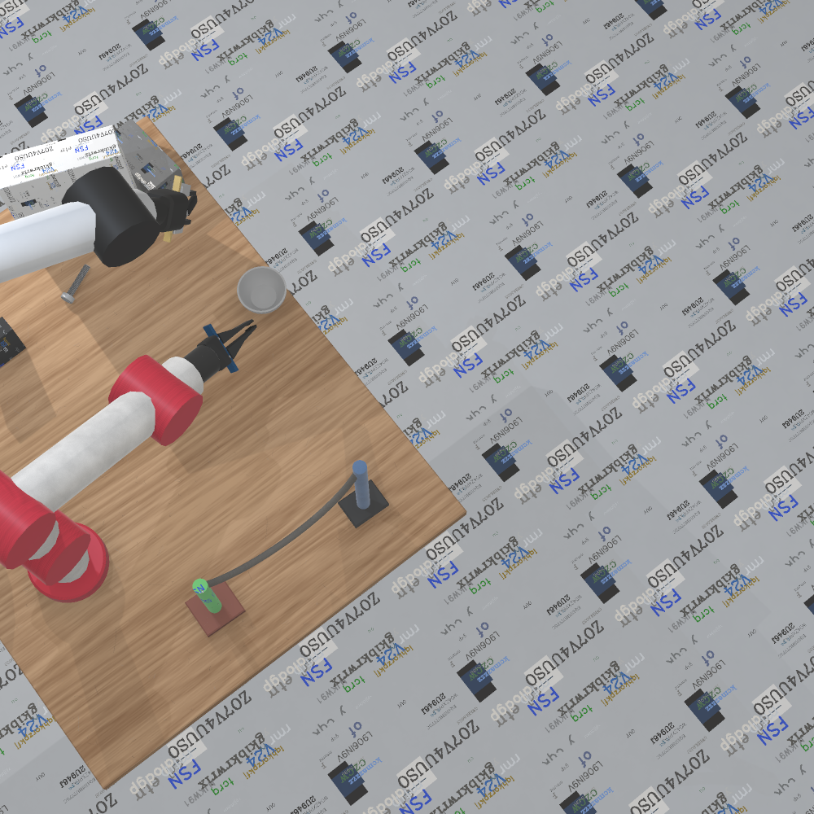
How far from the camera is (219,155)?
141.60 inches

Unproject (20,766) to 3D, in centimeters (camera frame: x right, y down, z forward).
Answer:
(-84.4, 78.5, 315.0)

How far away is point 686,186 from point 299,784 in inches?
67.31

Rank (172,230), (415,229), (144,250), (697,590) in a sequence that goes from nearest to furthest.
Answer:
(144,250) → (172,230) → (697,590) → (415,229)

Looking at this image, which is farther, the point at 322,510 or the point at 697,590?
the point at 697,590

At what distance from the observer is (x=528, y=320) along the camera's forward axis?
346.8cm

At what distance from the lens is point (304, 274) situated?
3.50 meters

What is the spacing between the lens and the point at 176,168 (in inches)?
97.53

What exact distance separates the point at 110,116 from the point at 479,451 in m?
1.26

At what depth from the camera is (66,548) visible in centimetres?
210.8

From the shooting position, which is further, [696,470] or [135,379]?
[696,470]

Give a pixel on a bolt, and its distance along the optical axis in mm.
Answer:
(75, 285), 2475 mm

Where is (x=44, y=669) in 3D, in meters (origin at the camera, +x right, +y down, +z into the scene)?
(-0.577, 0.418, 2.294)

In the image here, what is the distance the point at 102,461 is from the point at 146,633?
0.38m

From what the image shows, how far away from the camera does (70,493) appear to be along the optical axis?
6.661 feet

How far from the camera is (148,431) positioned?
2145mm

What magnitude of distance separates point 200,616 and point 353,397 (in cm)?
44.4

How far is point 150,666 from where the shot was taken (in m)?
2.30
